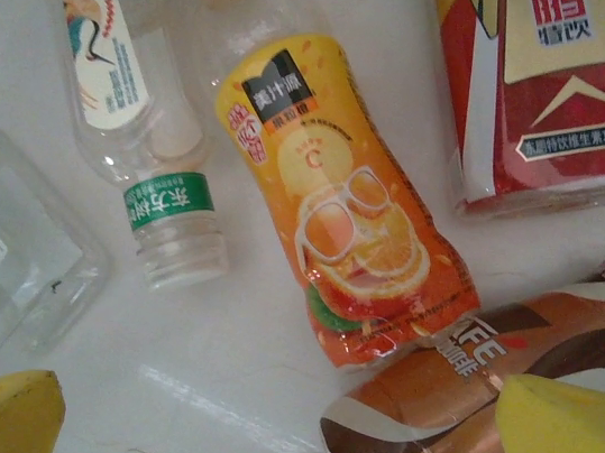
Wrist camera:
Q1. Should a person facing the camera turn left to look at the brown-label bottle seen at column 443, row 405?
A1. yes

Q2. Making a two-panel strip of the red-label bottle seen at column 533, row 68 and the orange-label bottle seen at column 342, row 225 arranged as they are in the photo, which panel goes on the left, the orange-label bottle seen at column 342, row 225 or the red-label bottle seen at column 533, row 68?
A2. the orange-label bottle

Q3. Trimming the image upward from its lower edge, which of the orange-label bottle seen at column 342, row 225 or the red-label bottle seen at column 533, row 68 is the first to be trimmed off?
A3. the orange-label bottle

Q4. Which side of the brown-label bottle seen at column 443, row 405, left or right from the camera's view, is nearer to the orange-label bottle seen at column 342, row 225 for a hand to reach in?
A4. left

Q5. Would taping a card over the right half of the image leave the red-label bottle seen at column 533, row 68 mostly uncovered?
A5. no

